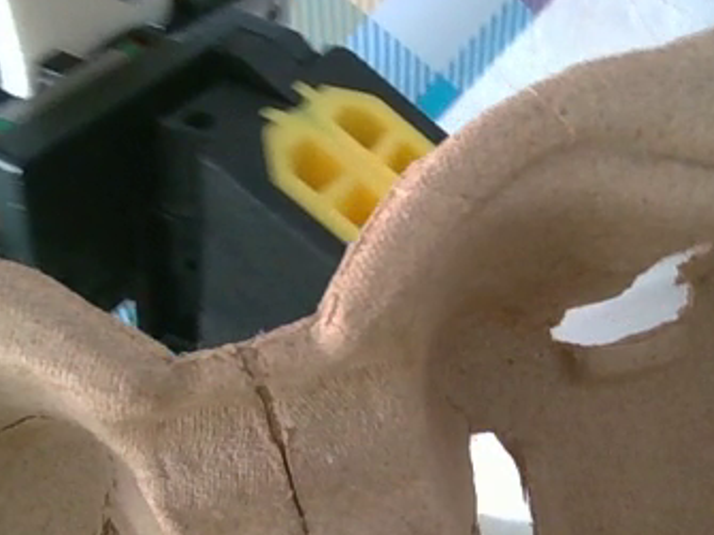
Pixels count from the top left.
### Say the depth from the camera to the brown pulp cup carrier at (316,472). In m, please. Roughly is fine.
0.08 m

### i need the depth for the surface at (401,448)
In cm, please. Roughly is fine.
8 cm

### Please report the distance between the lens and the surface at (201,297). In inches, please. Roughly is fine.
7 in

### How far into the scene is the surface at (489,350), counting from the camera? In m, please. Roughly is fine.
0.11 m

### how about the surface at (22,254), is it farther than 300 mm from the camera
no

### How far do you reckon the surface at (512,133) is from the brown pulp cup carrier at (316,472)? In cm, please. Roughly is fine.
4 cm

